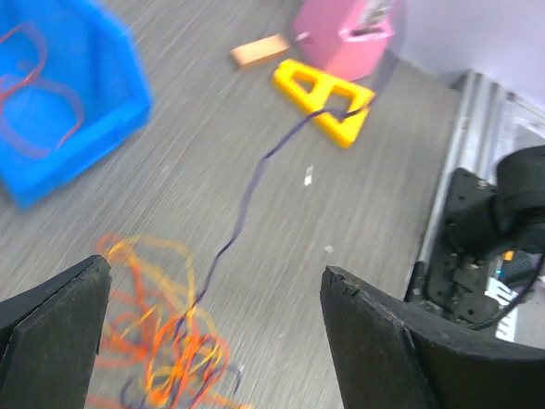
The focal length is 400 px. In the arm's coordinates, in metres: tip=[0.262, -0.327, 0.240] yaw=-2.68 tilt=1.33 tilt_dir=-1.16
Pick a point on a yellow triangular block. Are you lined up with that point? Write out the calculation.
Yellow triangular block: at (292, 73)
Going straight down, the gripper lands at: (162, 357)
Error right in the picture ≈ 0.139 m
Error up in the picture ≈ 0.347 m
Picture right, in the arm's axes = (cos(yaw), sin(yaw)) = (cos(-2.68), sin(-2.68)) = (-0.895, -0.445)
Picture up, in the arm's axes = (-sin(yaw), cos(yaw)) = (0.445, -0.895)
Move = error right * picture right + error up * picture up = 0.139 * (-0.895, -0.445) + 0.347 * (0.445, -0.895) = (0.030, -0.372) m
Goal = tip + move = (0.262, -0.327) + (0.030, -0.372) = (0.292, -0.699) m
Length of the move = sqrt(0.030^2 + (-0.372)^2) = 0.373 m
Lined up (within 0.02 m)? 0.373 >= 0.02, so no
